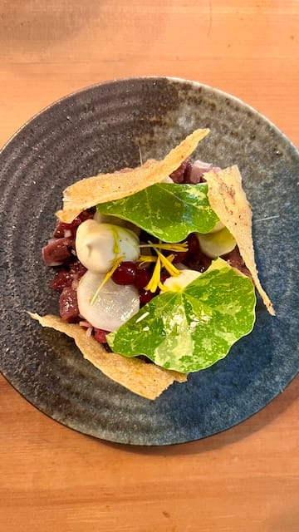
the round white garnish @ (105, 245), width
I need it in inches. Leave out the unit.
1.2
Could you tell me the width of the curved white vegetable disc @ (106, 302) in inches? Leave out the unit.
1.2
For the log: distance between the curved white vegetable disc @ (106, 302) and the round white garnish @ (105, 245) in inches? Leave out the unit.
1.2
